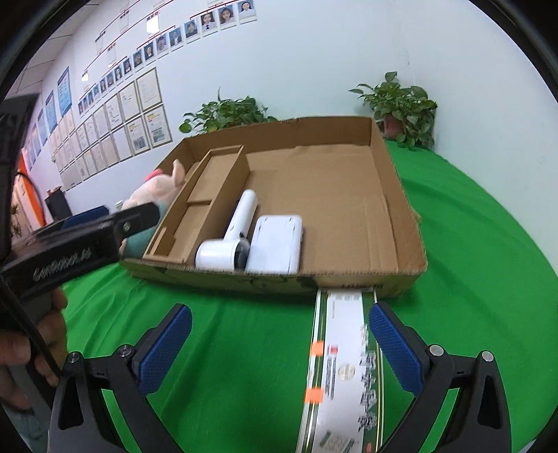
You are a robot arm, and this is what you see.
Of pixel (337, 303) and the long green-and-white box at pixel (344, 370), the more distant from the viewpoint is pixel (337, 303).
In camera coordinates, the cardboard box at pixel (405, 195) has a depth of 22.7 cm.
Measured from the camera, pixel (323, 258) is 26.3 cm away.
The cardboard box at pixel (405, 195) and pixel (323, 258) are 13.1 cm apart.
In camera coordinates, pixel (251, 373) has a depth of 18.1 cm.
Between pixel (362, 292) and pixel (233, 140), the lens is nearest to pixel (362, 292).
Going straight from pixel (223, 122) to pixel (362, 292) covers 103.1 cm.
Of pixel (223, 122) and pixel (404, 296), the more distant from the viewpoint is pixel (223, 122).
